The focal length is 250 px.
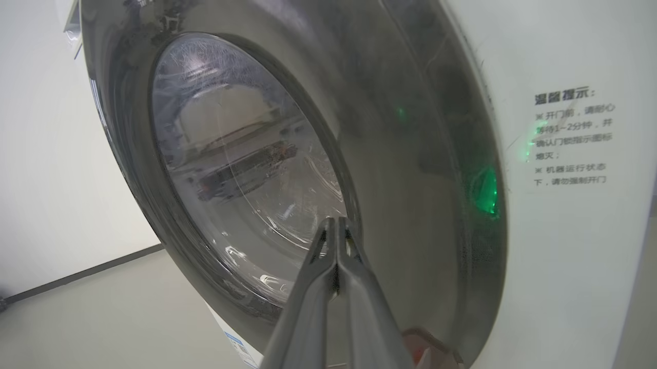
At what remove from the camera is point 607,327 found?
140mm

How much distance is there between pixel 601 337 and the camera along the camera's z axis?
0.472 ft
